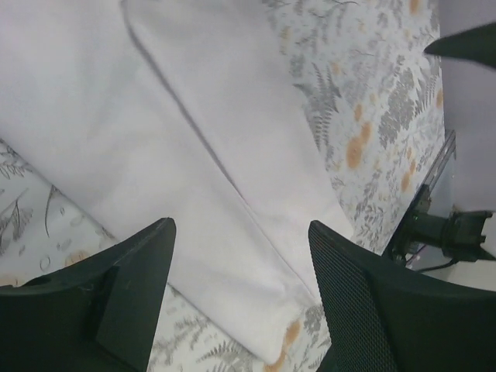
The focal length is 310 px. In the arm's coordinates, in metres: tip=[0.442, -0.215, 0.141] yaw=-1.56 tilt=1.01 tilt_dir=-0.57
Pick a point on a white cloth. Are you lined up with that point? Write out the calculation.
White cloth: pixel (214, 153)
Going straight down, the gripper lands at: (150, 202)
Offset right in the image ≈ 0.057 m
Offset up in the image ≈ 0.037 m
Image right, in the arm's axes = (cos(yaw), sin(yaw)) = (cos(-1.56), sin(-1.56)) = (0.011, -1.000)
Image up, in the arm's axes = (-sin(yaw), cos(yaw)) = (1.000, 0.011)
Move = offset right · image right + offset up · image up = 0.057 · (0.011, -1.000) + 0.037 · (1.000, 0.011) = (0.038, -0.057) m
Target = tip + move = (0.442, -0.215) + (0.038, -0.057) = (0.480, -0.272) m
Length of the move = √(0.038² + (-0.057)²) = 0.069 m
Lined up (within 0.02 m)? 0.069 ≥ 0.02, so no
